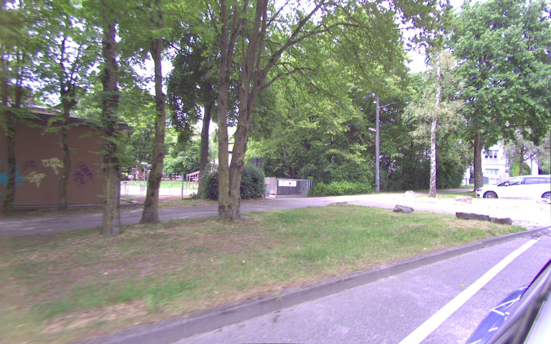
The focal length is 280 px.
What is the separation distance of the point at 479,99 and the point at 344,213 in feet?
44.4

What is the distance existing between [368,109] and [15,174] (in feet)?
81.7

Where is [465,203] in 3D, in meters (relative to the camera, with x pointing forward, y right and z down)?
(14.37, 9.77, 1.69)

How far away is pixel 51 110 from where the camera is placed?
11342 millimetres

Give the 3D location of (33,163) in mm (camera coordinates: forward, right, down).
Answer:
(11921, -9972, -213)

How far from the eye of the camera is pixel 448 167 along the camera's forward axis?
30.3 metres

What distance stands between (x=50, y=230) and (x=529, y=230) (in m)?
11.9

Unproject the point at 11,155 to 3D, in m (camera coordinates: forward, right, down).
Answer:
(11.50, -10.50, -0.51)

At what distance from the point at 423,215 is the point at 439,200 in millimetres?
6582

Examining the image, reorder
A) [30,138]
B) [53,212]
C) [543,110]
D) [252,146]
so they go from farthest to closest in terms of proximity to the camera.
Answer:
[252,146]
[543,110]
[30,138]
[53,212]

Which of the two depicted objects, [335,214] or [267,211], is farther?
[267,211]

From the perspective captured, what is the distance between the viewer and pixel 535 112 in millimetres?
17847

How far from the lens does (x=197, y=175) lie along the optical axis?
1574cm

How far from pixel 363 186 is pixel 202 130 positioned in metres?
48.0

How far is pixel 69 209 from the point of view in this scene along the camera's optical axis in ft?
38.0

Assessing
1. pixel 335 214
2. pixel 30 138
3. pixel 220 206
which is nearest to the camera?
pixel 220 206

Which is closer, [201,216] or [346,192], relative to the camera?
[201,216]

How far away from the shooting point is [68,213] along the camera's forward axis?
1035 cm

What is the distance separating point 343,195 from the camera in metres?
20.0

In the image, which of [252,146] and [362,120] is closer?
[362,120]

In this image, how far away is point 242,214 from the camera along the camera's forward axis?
10091mm

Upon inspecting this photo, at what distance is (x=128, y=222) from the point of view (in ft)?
28.1

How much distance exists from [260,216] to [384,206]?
6566mm
